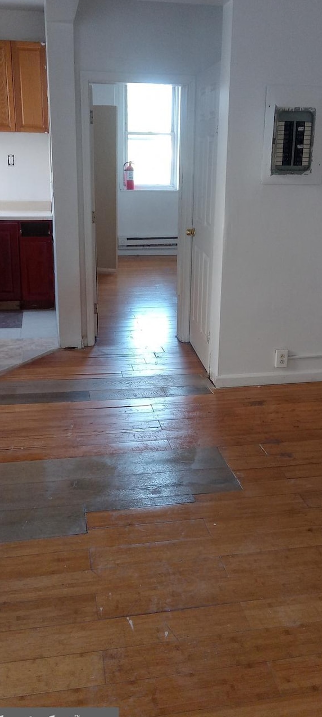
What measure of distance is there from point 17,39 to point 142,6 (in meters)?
1.73

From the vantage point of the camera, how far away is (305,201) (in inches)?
153

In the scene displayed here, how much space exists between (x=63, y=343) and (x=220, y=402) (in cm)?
156

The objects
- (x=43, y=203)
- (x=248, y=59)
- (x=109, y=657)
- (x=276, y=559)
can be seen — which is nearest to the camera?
(x=109, y=657)

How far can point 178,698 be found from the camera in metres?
1.83

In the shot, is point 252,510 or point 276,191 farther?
point 276,191

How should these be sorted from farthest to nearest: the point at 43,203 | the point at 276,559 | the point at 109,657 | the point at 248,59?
the point at 43,203 → the point at 248,59 → the point at 276,559 → the point at 109,657

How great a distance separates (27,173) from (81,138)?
193 centimetres

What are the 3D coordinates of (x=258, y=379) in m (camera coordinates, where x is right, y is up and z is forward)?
(0.66, -0.14, 4.20)

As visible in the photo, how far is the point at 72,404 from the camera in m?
3.85

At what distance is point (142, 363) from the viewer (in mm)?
4573

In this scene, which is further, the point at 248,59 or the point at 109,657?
the point at 248,59

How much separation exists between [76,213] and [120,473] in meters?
2.26

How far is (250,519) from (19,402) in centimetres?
177

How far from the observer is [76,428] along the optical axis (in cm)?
353

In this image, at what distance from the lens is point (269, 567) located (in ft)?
7.87

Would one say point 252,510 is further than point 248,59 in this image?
No

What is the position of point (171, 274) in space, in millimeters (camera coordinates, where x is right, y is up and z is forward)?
(128, 1062, 7825)

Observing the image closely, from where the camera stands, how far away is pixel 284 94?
3.65 m

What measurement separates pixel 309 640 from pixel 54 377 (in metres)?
2.67

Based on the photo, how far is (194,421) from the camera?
364cm

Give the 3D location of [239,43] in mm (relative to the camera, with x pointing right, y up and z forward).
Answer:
(450, 1800, 3520)

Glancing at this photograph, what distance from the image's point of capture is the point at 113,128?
7372mm
